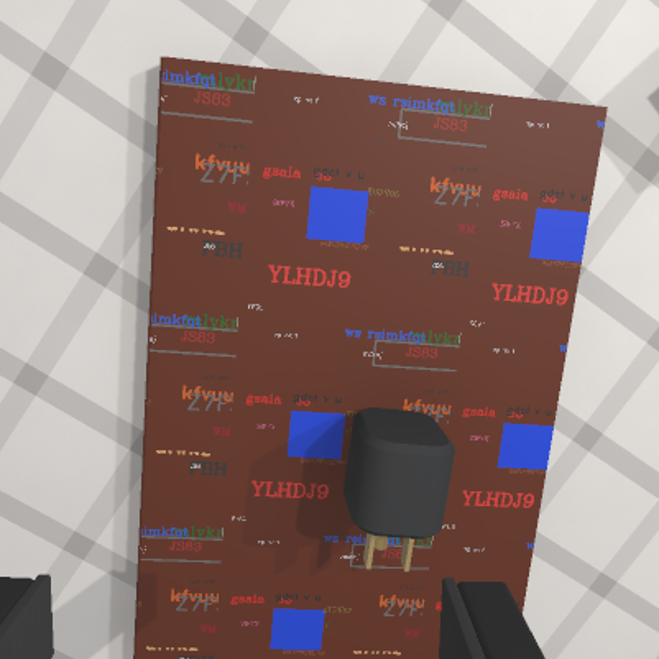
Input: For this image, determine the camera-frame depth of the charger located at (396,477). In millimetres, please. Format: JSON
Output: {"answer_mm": 198}
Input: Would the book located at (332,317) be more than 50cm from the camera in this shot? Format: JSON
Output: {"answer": false}
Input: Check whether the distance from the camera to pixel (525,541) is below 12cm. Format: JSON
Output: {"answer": false}
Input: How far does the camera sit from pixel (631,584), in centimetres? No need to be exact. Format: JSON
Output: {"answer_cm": 27}
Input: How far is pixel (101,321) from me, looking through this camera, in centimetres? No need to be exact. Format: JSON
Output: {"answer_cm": 22}
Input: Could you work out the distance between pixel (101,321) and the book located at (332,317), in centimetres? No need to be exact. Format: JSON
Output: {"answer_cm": 8}
